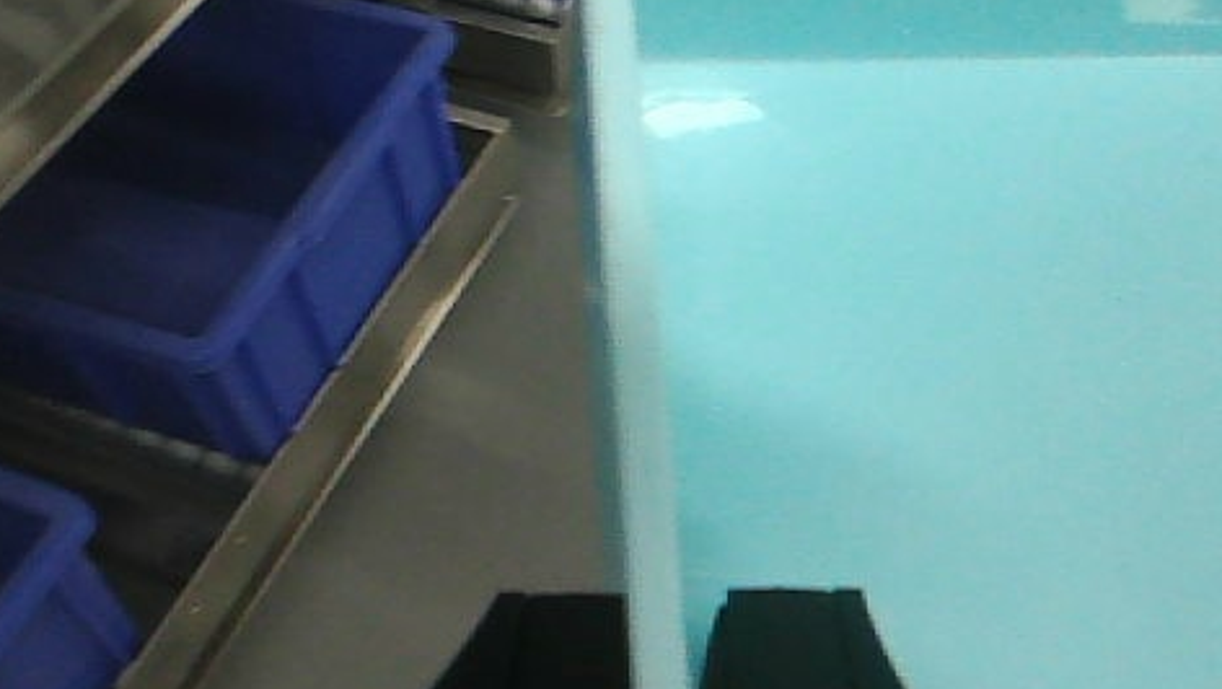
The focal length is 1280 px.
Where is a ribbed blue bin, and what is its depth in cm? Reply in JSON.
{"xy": [182, 275], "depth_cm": 102.1}
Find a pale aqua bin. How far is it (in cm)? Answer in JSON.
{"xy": [1057, 112], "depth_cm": 23.7}
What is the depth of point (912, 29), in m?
0.242
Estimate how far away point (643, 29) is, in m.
0.238
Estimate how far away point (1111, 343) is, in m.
0.213
